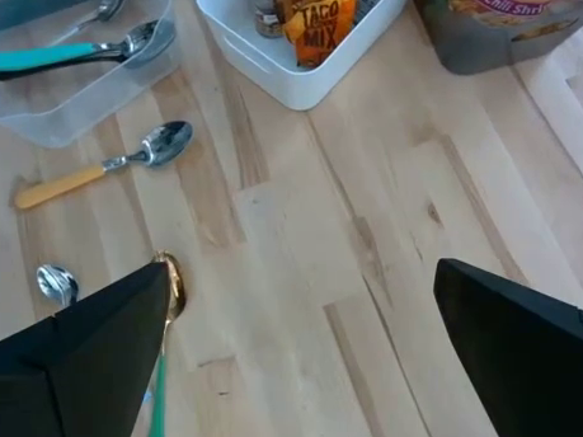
(1) How far away from the viewer does the taco seasoning packet located at 314,19 sit?
Options: 198 millimeters | 351 millimeters
Solution: 351 millimeters
(2) Which sits in front relative to the camera, point 330,59 or point 437,10?
Options: point 437,10 | point 330,59
Solution: point 330,59
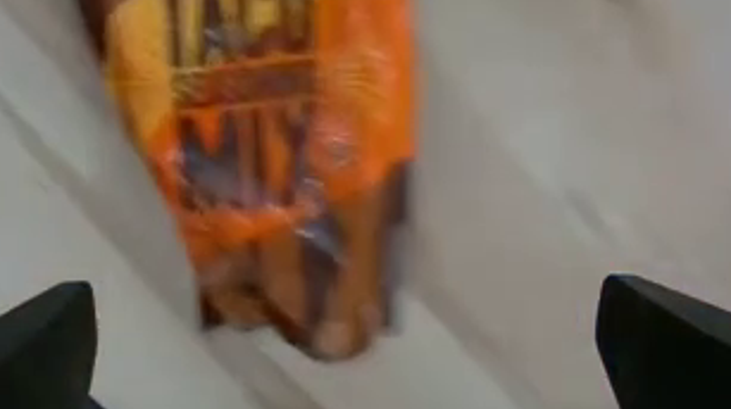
(3) How far away from the viewer does the orange taco mix packet located at 260,148 sit?
Options: 168 millimeters | 676 millimeters | 337 millimeters
Solution: 168 millimeters
(4) Which sits in front relative to the camera, point 708,348 or point 713,262?
Options: point 713,262 | point 708,348
Solution: point 708,348
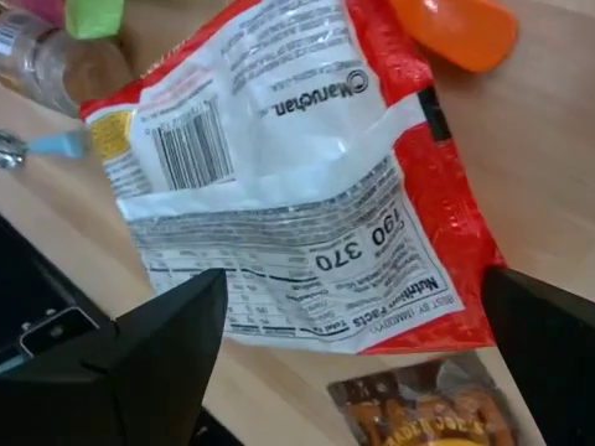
(5) How far away from the viewer does point 139,102 sit?
Options: 90 millimeters | 61 millimeters | 131 millimeters
Solution: 131 millimeters
(6) Which sits in front relative to the camera, point 156,323 or the red-and-white noodle packet located at 305,200?
Options: the red-and-white noodle packet located at 305,200 | point 156,323
Solution: point 156,323
